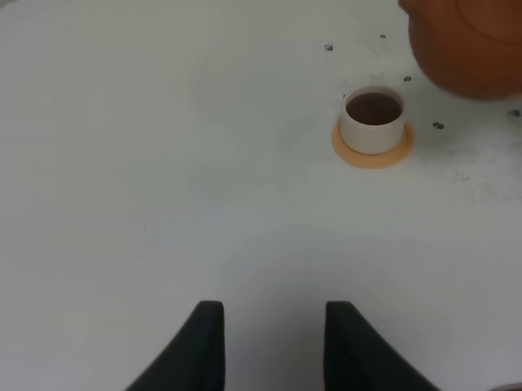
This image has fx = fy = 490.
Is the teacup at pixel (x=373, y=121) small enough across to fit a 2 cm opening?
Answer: No.
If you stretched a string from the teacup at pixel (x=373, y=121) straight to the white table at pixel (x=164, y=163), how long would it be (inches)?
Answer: About 7.6 in.
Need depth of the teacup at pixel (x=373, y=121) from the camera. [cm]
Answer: About 44.2 cm.
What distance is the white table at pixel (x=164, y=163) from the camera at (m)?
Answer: About 0.460 m.
